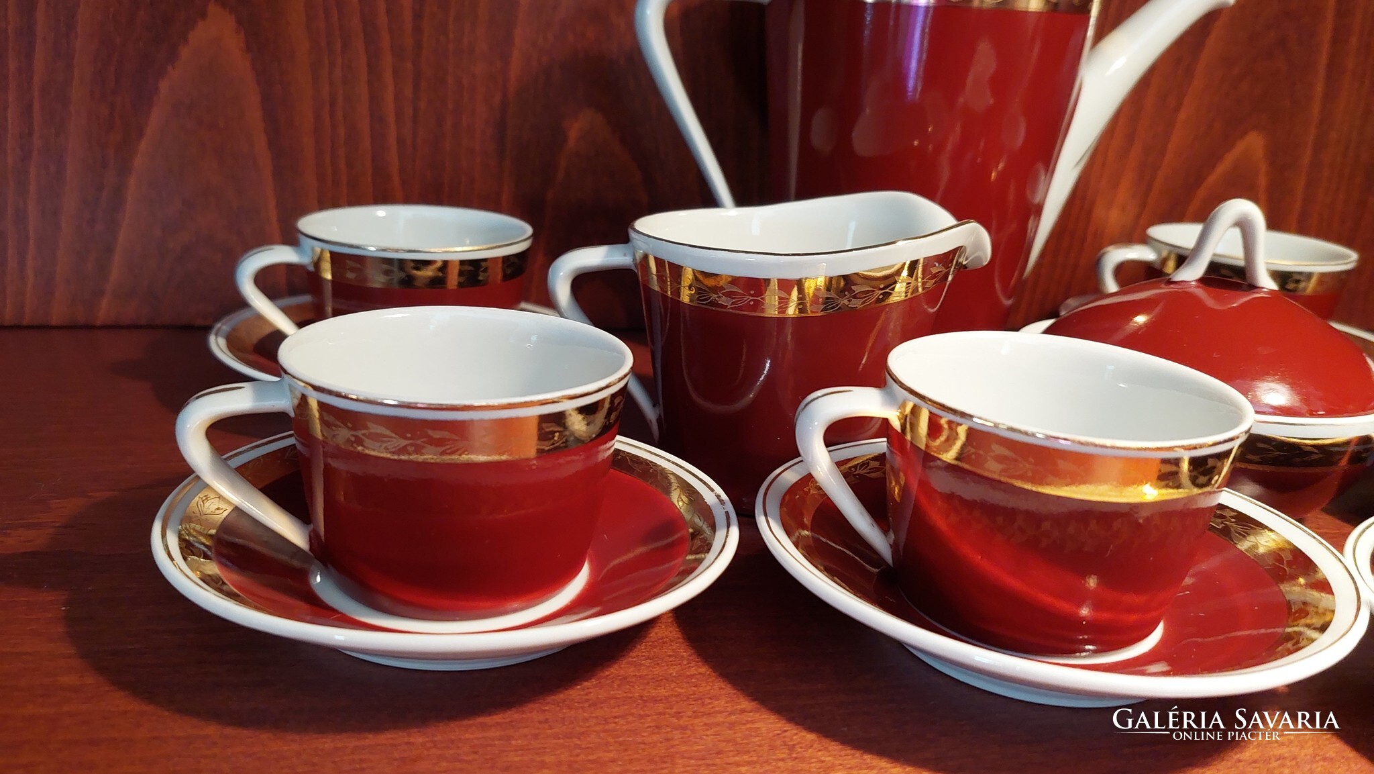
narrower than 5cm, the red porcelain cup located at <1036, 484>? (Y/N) N
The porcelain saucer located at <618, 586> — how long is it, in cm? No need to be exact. Around 11cm
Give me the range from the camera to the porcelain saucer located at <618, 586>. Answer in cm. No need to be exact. Around 22cm
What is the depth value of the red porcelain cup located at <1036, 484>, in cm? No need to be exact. Around 20cm
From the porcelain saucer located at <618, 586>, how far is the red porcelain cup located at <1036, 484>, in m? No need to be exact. Around 0.08m
